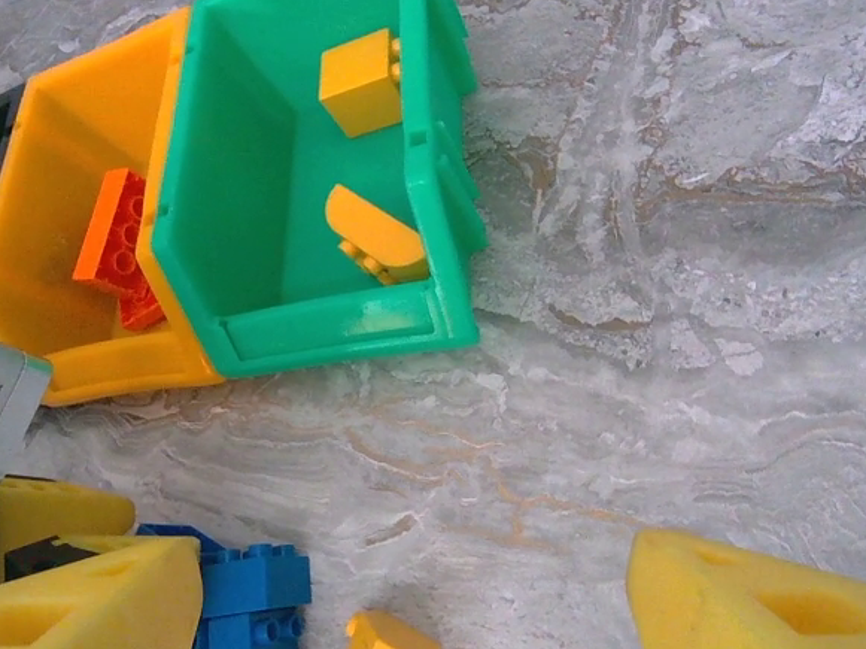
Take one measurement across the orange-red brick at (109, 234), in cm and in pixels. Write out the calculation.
Real size ≈ 7.9 cm
Edges: (102, 181), (123, 326)
Size in the image = √((123 − 102)² + (326 − 181)²) = 147 px
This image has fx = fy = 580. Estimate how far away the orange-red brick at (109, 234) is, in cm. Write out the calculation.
Distance = focal length × real size ÷ size in the image = 580 × 7.9 ÷ 147 = 31.2 cm
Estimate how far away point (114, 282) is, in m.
0.30
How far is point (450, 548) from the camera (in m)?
0.23
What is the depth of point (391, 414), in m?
0.26
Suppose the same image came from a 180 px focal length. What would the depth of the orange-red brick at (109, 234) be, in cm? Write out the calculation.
Distance = focal length × real size ÷ size in the image = 180 × 7.9 ÷ 147 = 9.7 cm
